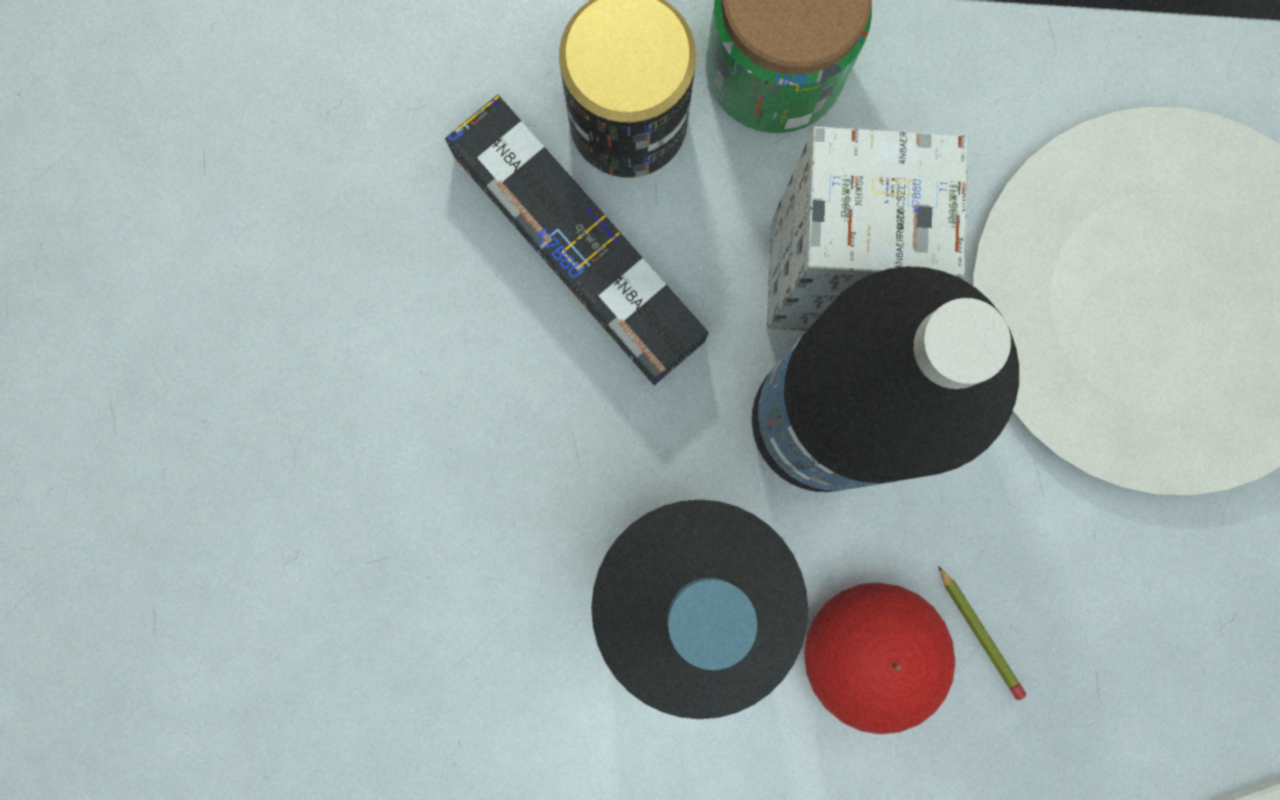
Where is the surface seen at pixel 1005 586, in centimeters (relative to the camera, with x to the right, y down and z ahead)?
(22.0, 11.2, 70.5)

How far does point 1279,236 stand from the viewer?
0.72 m

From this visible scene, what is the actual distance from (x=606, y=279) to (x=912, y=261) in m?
0.20

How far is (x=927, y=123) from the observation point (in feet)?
2.41

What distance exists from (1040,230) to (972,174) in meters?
0.06

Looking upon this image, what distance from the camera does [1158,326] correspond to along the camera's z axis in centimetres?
71.9

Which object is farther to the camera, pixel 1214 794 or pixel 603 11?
pixel 1214 794

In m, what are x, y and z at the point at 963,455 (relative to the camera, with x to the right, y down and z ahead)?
(0.131, 0.022, 0.473)

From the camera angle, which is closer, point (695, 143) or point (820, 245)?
point (820, 245)

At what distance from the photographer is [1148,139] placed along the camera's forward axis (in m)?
0.72

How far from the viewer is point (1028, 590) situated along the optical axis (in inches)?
27.76

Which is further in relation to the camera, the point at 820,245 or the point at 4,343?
the point at 4,343

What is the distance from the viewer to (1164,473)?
0.70 m

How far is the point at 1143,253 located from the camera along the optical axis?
72.3 centimetres

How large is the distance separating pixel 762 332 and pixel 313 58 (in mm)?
331

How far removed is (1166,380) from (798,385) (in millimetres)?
324

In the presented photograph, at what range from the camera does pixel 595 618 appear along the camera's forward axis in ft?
1.54
